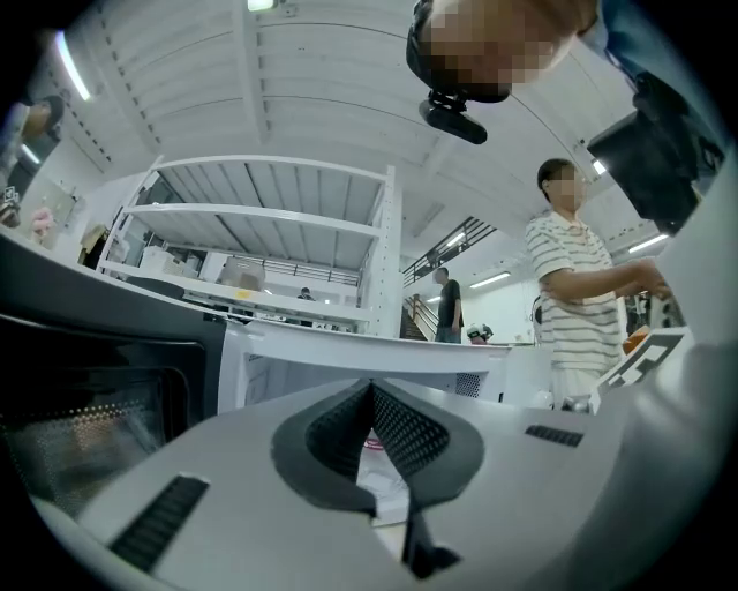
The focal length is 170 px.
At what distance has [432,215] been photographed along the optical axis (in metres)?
4.066

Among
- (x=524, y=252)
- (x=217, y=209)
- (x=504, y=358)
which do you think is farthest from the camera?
(x=524, y=252)

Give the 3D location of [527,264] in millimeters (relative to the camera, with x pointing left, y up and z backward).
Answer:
(-3463, 667, -3011)

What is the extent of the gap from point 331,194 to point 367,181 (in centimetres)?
28.7

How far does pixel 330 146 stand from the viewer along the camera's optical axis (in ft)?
5.155

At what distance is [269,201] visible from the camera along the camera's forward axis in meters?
1.190

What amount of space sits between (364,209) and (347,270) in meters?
0.495

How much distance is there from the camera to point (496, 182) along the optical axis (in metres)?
1.666

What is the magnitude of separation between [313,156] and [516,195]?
2584mm

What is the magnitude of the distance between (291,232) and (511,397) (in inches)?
43.11

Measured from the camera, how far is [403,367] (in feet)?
0.528

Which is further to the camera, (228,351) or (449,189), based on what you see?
(449,189)

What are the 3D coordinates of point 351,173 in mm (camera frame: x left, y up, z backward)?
(107, 720, -905)

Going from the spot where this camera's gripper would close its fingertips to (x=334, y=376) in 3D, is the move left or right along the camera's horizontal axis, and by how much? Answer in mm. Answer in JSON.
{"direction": "left", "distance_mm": 85}

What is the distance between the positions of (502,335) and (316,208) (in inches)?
172.59

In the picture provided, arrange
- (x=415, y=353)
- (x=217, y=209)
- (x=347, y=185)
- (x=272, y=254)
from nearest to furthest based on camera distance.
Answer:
(x=415, y=353), (x=217, y=209), (x=347, y=185), (x=272, y=254)

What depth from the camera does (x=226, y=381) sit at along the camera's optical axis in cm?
11.4

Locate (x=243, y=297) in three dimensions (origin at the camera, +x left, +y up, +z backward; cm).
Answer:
(51.0, -0.8, -62.0)

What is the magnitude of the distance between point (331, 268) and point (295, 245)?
13.98 inches

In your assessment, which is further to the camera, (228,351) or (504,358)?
(504,358)

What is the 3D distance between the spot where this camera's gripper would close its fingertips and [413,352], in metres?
0.067

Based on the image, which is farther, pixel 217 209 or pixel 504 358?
pixel 217 209

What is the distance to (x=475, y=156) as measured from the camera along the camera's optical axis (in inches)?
56.38

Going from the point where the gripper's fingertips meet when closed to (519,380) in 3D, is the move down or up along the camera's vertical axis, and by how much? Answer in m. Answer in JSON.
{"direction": "down", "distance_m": 0.061}

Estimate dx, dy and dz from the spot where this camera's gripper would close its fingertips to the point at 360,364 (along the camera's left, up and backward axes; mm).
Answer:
(16, -10, -43)

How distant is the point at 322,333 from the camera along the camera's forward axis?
0.494 feet

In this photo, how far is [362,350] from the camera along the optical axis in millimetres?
156
